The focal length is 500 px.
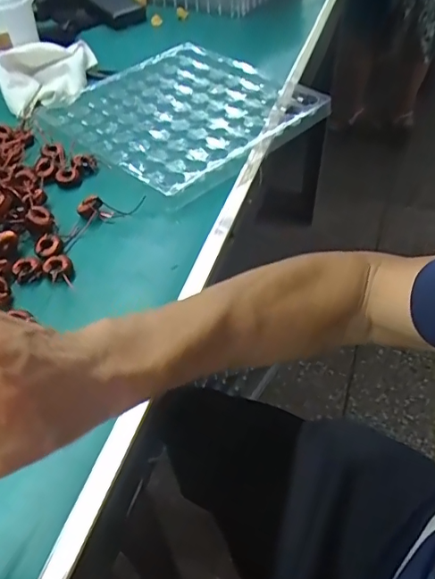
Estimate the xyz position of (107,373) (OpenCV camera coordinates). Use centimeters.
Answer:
(-5.9, 4.5, 26.5)

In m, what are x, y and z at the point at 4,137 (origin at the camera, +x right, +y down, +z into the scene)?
(-0.255, -0.181, 0.598)

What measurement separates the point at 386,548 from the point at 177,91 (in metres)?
0.605

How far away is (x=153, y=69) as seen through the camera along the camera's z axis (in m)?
0.712

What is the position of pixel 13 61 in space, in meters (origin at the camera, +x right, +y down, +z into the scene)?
(-0.287, -0.322, 0.708)

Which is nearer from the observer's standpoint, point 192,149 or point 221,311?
point 221,311

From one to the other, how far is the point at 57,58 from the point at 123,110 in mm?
155

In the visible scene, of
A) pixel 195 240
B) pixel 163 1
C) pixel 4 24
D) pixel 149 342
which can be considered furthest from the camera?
pixel 163 1

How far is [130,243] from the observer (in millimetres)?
507

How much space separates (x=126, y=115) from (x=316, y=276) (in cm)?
41.8

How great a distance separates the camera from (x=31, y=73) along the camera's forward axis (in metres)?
0.729

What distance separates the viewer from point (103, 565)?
35.32 inches

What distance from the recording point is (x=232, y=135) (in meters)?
0.613

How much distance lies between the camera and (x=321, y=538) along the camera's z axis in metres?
0.411

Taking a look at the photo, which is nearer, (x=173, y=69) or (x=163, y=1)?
(x=173, y=69)

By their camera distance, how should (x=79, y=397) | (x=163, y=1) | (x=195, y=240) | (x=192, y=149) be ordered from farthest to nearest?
(x=163, y=1) > (x=192, y=149) > (x=195, y=240) > (x=79, y=397)

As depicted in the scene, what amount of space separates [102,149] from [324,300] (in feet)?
1.234

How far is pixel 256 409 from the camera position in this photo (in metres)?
0.629

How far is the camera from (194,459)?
622 mm

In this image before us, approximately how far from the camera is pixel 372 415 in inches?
45.92

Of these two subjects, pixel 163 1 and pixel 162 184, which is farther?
pixel 163 1

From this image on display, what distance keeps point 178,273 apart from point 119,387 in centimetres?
22.5

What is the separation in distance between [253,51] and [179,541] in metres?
0.929
